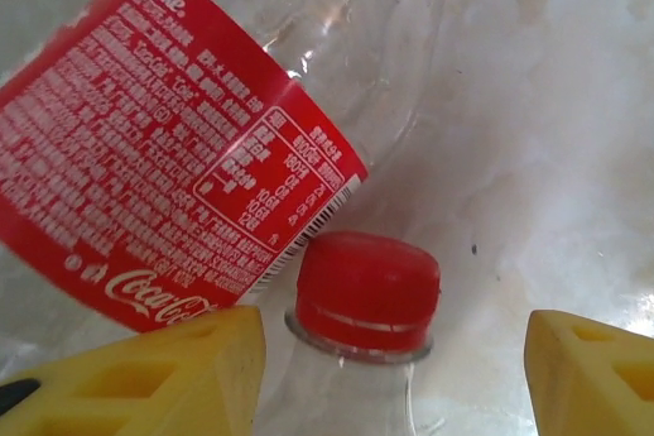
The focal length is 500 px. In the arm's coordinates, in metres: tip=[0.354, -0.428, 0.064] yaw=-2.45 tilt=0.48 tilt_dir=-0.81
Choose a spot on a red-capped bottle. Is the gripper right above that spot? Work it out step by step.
Red-capped bottle: pixel (368, 292)
Where the gripper would land: (394, 331)
Gap right in the picture ≈ -0.005 m
Gap up in the picture ≈ 0.008 m
Picture right, in the arm's axes = (cos(yaw), sin(yaw)) = (cos(-2.45), sin(-2.45)) = (-0.770, -0.638)
Picture up, in the arm's axes = (-sin(yaw), cos(yaw)) = (0.638, -0.770)
Move = gap right × picture right + gap up × picture up = -0.005 × (-0.770, -0.638) + 0.008 × (0.638, -0.770) = (0.009, -0.003) m
New position = tip + move = (0.354, -0.428) + (0.009, -0.003) = (0.363, -0.431) m
Distance to move = √(0.009² + (-0.003)²) = 0.009 m
Lined up (within 0.02 m)? 0.009 < 0.02, so yes
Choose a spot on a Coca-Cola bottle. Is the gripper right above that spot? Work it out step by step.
Coca-Cola bottle: pixel (159, 172)
Where the gripper would land: (394, 331)
Gap right in the picture ≈ -0.033 m
Gap up in the picture ≈ 0.030 m
Picture right, in the arm's axes = (cos(yaw), sin(yaw)) = (cos(-2.45), sin(-2.45)) = (-0.770, -0.638)
Picture up, in the arm's axes = (-sin(yaw), cos(yaw)) = (0.638, -0.770)
Move = gap right × picture right + gap up × picture up = -0.033 × (-0.770, -0.638) + 0.030 × (0.638, -0.770) = (0.045, -0.002) m
New position = tip + move = (0.354, -0.428) + (0.045, -0.002) = (0.399, -0.430) m
Distance to move = √(0.045² + (-0.002)²) = 0.045 m
Lined up (within 0.02 m)? 0.045 ≥ 0.02, so no
